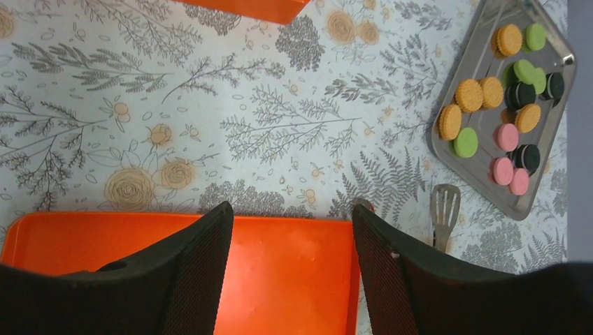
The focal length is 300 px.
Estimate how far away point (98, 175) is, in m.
0.26
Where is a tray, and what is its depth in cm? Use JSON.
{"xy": [550, 57], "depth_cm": 54.2}
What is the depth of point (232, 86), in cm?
30.3
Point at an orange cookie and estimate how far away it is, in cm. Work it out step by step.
Pixel: (468, 93)
Edges: (469, 79), (469, 112)
Span in pixels = 112 - 79 = 33 px
Physical span: about 4.8 cm
Depth = focal length * physical span / span in pixels = 300 * 4.8 / 33 = 43.6 cm
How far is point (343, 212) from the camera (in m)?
0.36
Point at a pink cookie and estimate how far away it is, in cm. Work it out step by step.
Pixel: (503, 172)
Edges: (503, 158), (503, 185)
Span in pixels = 185 - 158 = 27 px
Physical span: about 4.3 cm
Depth = focal length * physical span / span in pixels = 300 * 4.3 / 27 = 47.8 cm
